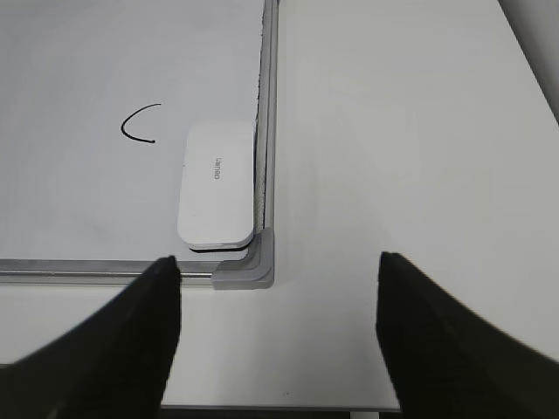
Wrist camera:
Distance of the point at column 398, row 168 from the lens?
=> Looks like 395 mm.
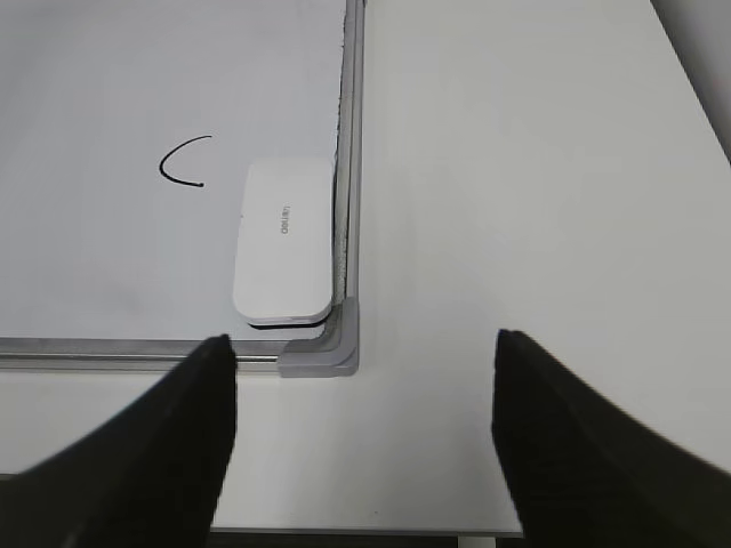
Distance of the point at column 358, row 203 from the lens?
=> Looks like 403 mm.
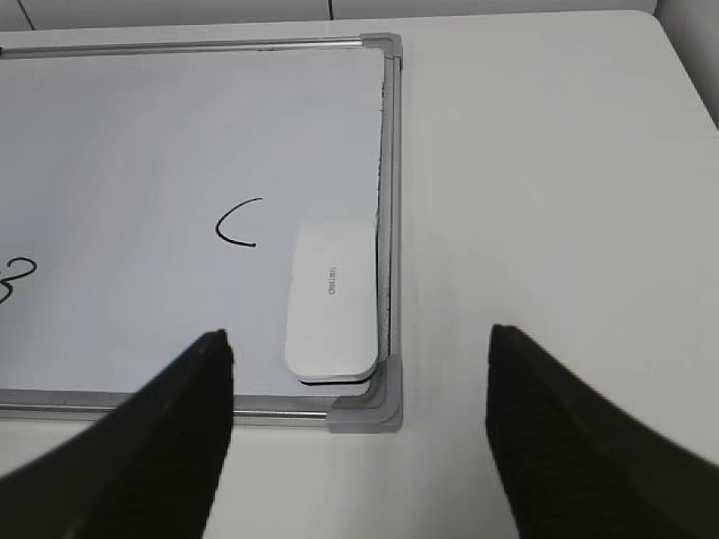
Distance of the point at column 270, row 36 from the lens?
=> Looks like 637 mm.
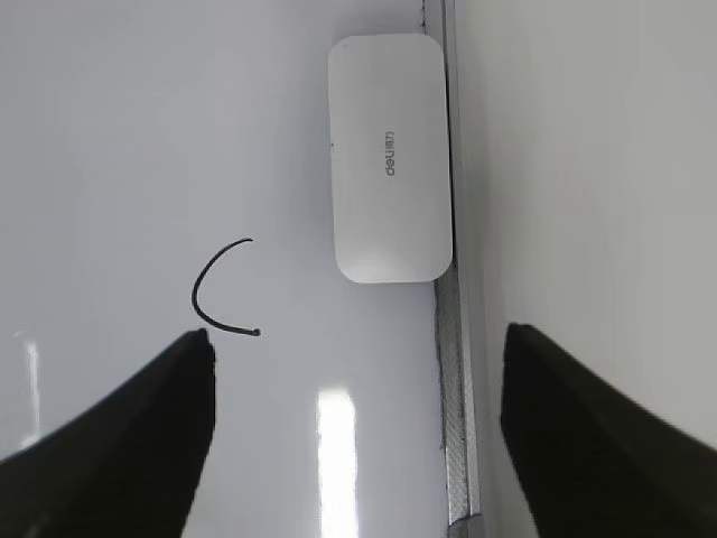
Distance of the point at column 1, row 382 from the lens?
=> Looks like 312 mm.
